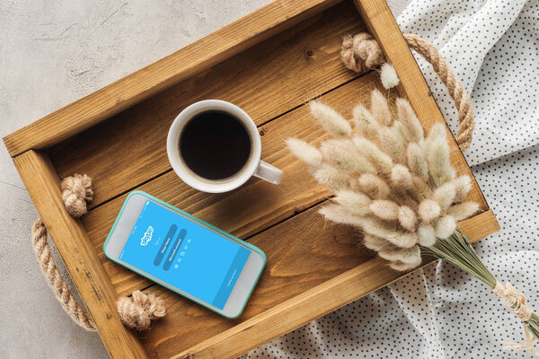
I'd like to know the width of the mint green phone case. I need it in inches. Answer in JSON. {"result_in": 3}
Is the smartphone's width under 2 inches? Answer in JSON. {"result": false}
Any idea how wide the white ceramic cup is, in inches? Answer in JSON. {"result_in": 3}
Can you tell how far the mint green phone case is from the camera, in inches? Answer in JSON. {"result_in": 23}
dist the smartphone at pixel <184, 253> to the white ceramic cup at pixel <236, 178>, in inches? Answer in JSON. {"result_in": 3}
